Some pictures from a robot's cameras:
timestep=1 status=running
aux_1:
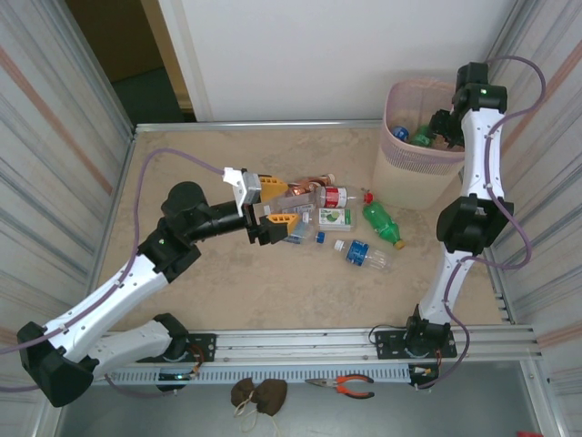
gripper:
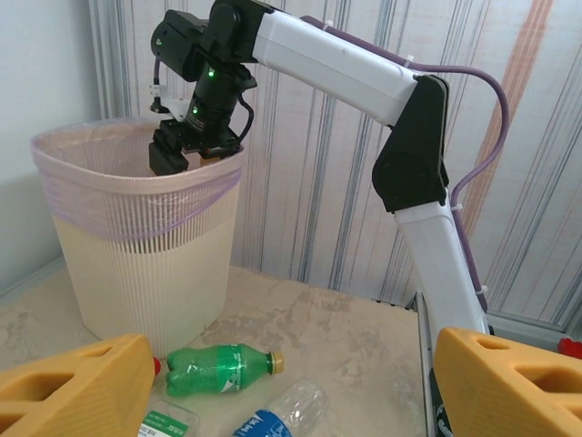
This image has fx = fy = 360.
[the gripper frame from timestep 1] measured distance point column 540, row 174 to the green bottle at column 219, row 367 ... 62 centimetres
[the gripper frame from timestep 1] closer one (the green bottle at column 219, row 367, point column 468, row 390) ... point column 468, row 390
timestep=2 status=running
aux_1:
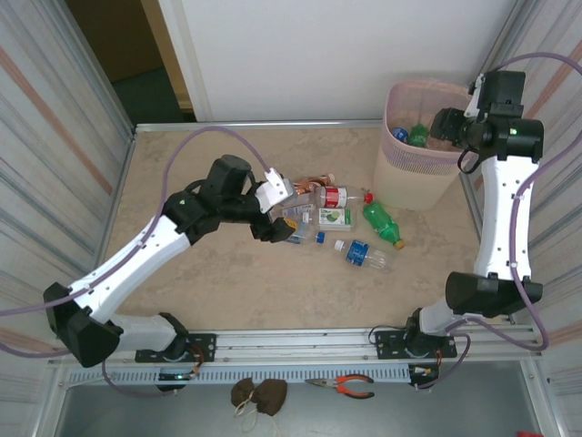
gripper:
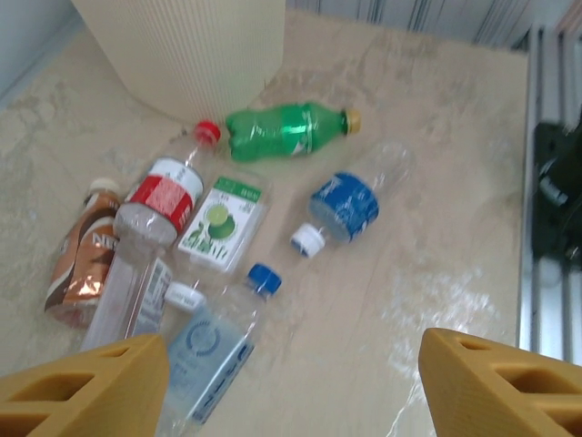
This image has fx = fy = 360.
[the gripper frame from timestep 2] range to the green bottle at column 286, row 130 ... 41 centimetres
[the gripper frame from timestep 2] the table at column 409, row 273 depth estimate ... 38 centimetres
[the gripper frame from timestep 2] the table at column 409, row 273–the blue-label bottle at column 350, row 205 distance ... 10 centimetres
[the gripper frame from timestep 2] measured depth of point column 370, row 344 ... 34 centimetres
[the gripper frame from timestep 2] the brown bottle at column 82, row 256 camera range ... 33 centimetres
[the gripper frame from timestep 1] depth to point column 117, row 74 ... 76 centimetres
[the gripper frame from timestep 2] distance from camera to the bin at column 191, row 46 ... 37 centimetres
